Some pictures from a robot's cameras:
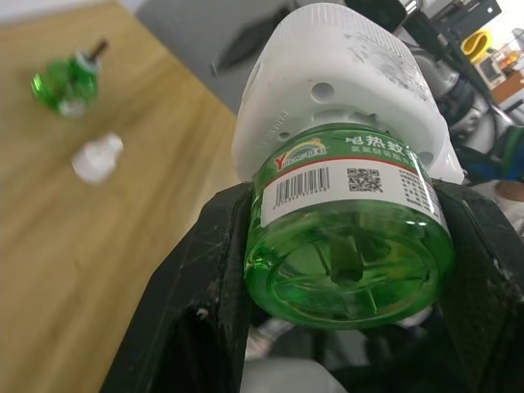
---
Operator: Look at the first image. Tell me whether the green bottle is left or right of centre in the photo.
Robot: Right
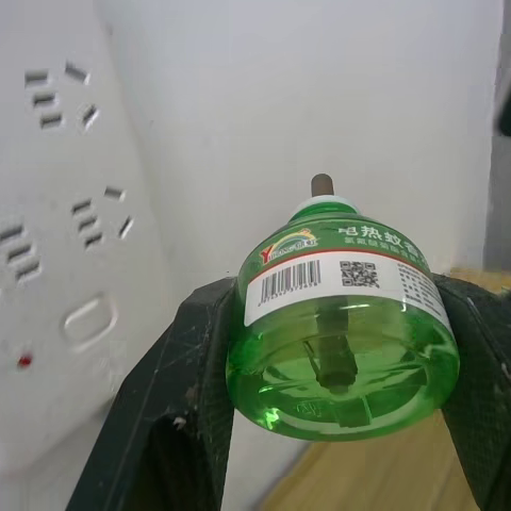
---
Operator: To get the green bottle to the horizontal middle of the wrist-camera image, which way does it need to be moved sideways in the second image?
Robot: Left
